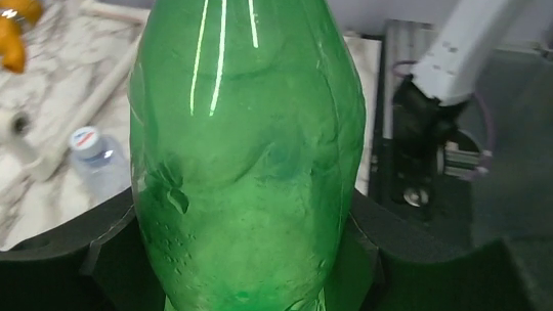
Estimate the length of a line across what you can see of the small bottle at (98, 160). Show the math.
Real span ≈ 5.3 cm
Opposite edges: (78, 173), (120, 148)
Apparent span = √((120 - 78)² + (173 - 148)²) = 49 px
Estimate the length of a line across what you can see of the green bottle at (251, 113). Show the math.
Real span ≈ 5.0 cm
Opposite edges: (131, 113), (364, 113)
Apparent span = 364 - 131 = 233 px
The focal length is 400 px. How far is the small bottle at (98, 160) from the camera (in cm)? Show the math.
Distance = focal length × real span / apparent span = 400 × 5.3 / 49 = 43.3 cm
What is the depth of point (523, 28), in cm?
74.4
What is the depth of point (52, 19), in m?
0.848
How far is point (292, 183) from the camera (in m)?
0.079
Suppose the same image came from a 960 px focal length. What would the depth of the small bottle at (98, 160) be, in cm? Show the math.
Distance = focal length × real span / apparent span = 960 × 5.3 / 49 = 103.8 cm
